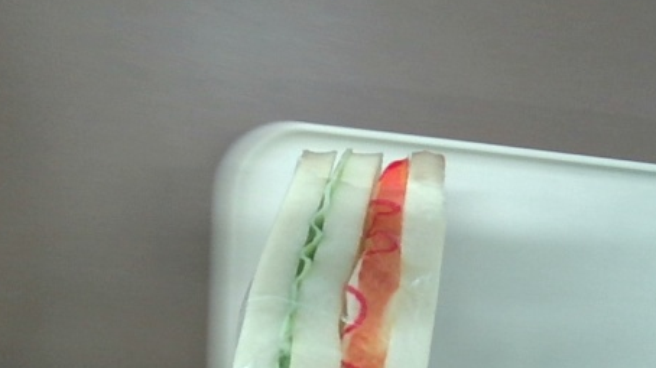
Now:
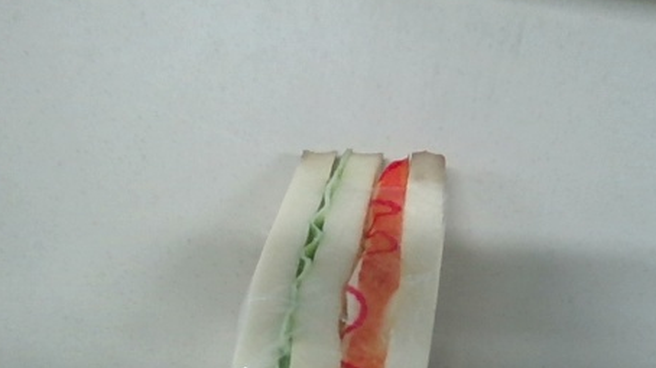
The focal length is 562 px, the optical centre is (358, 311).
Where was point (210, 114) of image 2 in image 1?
[490, 264]
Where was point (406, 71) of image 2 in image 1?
[627, 234]
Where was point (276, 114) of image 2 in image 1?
[535, 263]
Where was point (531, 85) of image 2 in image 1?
out of view
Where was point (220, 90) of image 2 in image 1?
[499, 248]
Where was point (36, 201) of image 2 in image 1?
hidden
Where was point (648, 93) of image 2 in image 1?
out of view
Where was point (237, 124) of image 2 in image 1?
[508, 270]
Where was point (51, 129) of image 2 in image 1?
hidden
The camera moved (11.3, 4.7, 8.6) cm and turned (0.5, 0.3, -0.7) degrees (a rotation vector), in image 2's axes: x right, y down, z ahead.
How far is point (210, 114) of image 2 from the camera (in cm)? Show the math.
Same point in image 1: (490, 264)
Lens distortion: small
Without the rotation = (490, 264) rotated by (-0.5, -0.3, 0.7) degrees = (487, 271)
Disparity in x = 487 - 210 = 277 px
Pixels from centre = 487 - 358 = 129 px
Depth = (focal length * move right - pixels from centre * move ahead) / disparity = (562 * 11.3 - 129 * 8.6) / 277 = (6350.6 - 1109.4) / 277 = 5241.2 / 277 = 18.9 cm
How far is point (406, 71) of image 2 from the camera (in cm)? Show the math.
Same point in image 1: (627, 234)
Lens distortion: small
Without the rotation = (627, 234) rotated by (-0.5, -0.3, 0.7) degrees = (624, 242)
Disparity in x = 624 - 406 = 218 px
Pixels from centre = 624 - 358 = 266 px
Depth = (focal length * move right - pixels from centre * move ahead) / disparity = (562 * 11.3 - 266 * 8.6) / 218 = (6350.6 - 2287.6) / 218 = 4063 / 218 = 18.6 cm
